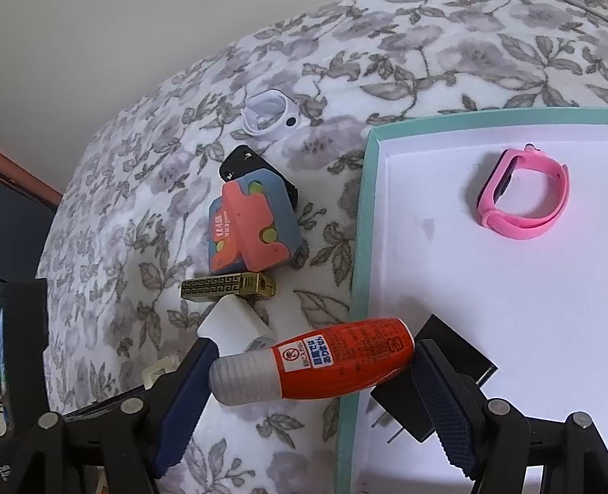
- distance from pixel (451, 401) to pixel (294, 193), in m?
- 0.195 meters.
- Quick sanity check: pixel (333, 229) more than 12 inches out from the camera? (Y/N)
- N.
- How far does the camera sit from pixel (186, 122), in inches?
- 16.1 inches.
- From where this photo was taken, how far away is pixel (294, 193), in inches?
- 9.6 inches.
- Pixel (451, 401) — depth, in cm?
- 7.5 centimeters.
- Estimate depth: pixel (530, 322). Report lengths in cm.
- 13.6 centimeters.
